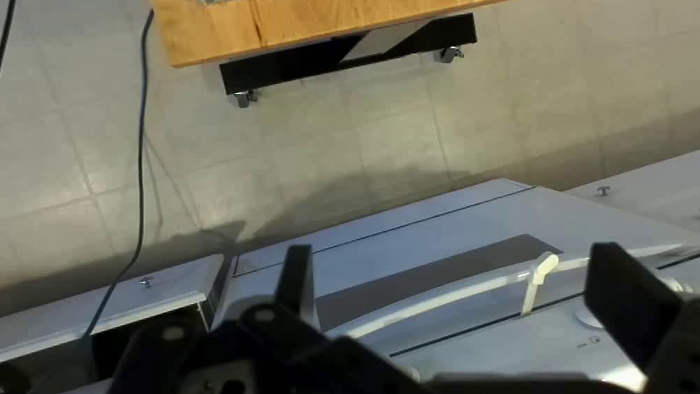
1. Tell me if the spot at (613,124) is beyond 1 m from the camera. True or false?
true
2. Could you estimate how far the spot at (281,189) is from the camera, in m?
roughly 1.428 m
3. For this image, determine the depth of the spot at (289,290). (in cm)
roughly 13.0 cm
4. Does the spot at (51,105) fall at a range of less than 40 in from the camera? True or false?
false
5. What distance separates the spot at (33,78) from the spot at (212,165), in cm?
roughly 47.7 cm
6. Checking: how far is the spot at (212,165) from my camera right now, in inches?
roughly 54.7 in
